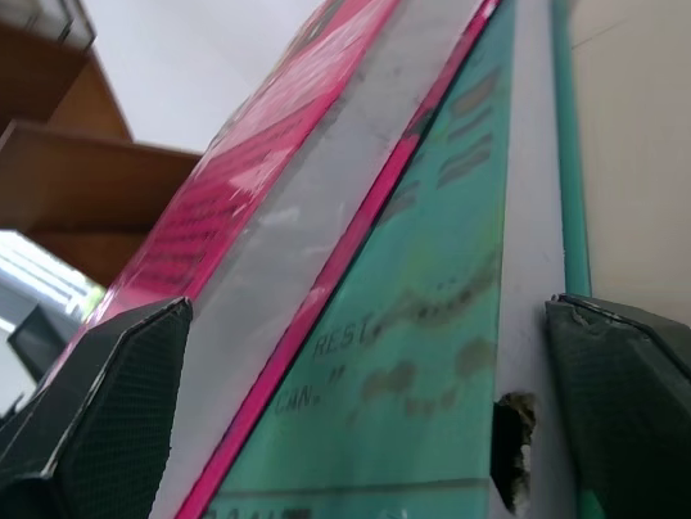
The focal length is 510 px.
Is distance camera to the surface at (383, 380) smaller than 40 mm? Answer yes or no. -> No
Determine the distance from the surface at (397, 319) to the surface at (347, 337). Report lengths in mm. Leave out the unit. -> 17
how far away is the surface at (347, 337) from the camera in this shot
Report lengths in mm. Leave out the unit. -> 117
From where this photo was taken, how far away is the surface at (628, 93)? Report lengths in mm. Leave out the unit. -> 135
Less than 270 mm from the camera: is that where the surface at (248, 479) is? Answer yes or no. -> Yes
Please identify which of the surface at (402, 104) and the surface at (397, 319) is nearest the camera. -> surface at (397, 319)
